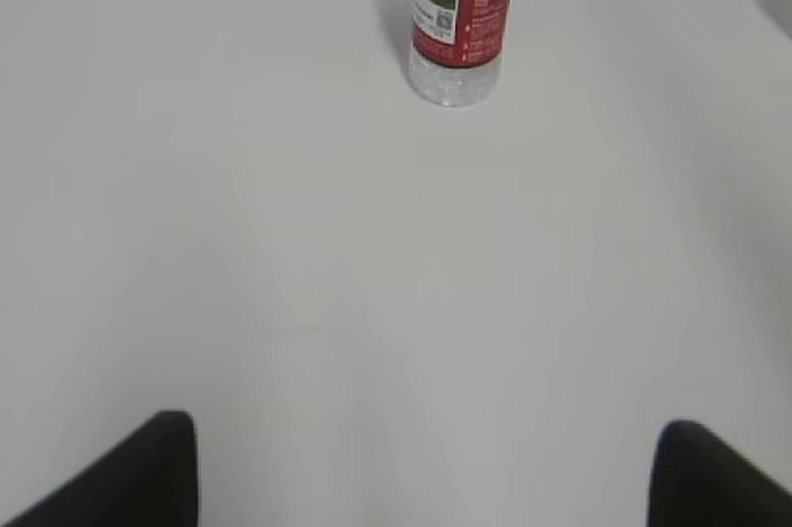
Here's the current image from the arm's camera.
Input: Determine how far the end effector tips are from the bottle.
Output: I estimate 386mm.
